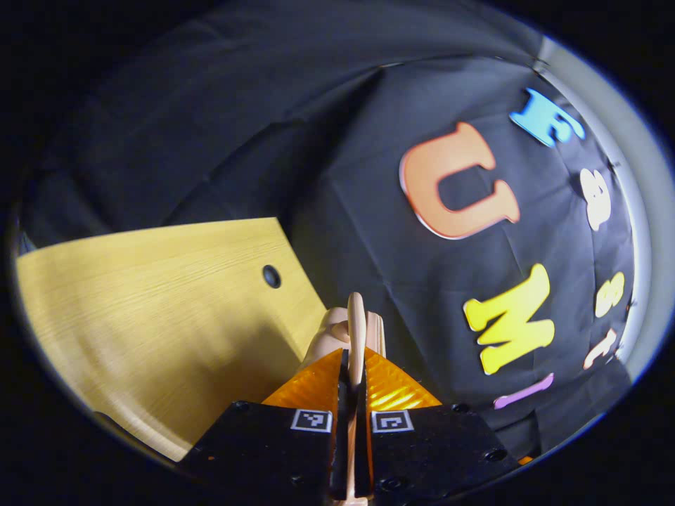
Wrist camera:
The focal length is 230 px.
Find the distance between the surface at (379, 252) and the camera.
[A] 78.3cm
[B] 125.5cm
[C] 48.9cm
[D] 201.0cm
C
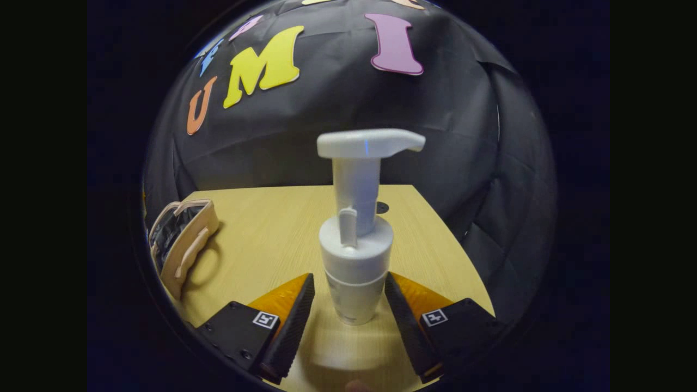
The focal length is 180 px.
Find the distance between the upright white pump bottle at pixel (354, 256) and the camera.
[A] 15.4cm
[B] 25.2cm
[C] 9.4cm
C
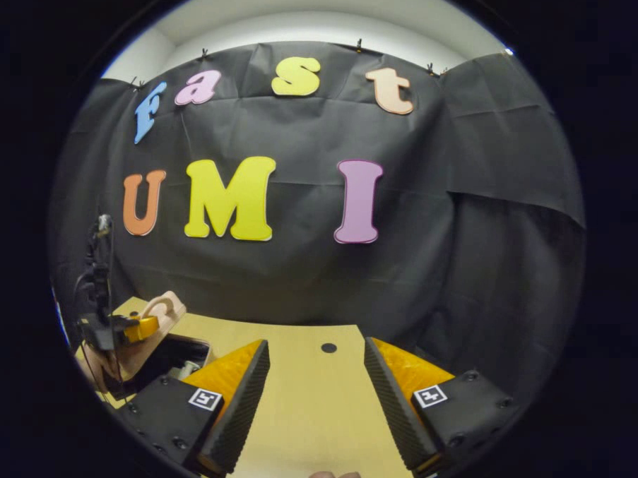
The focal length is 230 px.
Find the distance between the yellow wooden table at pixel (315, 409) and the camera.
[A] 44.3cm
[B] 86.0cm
A
